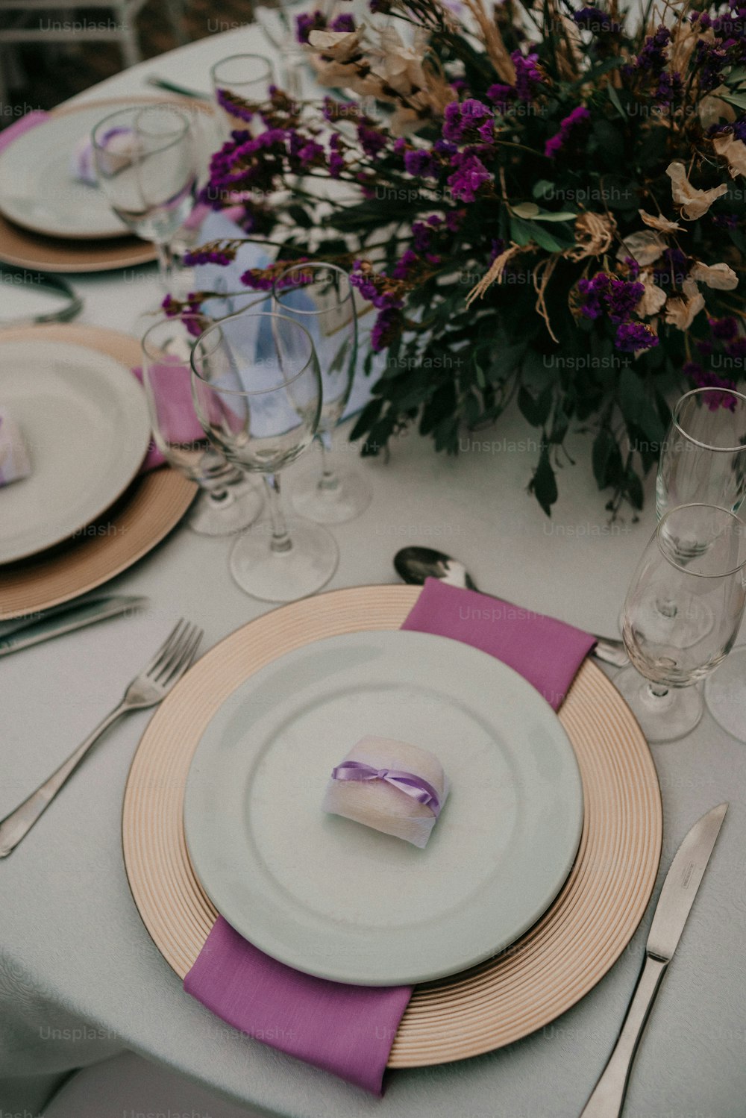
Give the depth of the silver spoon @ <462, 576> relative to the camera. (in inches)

Looks like 37.1 inches.

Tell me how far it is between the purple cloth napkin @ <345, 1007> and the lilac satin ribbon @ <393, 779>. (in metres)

I'd say 0.123 metres.

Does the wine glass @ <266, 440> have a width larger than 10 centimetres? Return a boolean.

false

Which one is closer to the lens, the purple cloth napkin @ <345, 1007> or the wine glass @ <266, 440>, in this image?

The nearer one is the purple cloth napkin.

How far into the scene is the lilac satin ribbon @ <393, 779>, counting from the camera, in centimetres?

It's 77.3 centimetres away.

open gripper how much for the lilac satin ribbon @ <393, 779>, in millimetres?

8 millimetres wide.

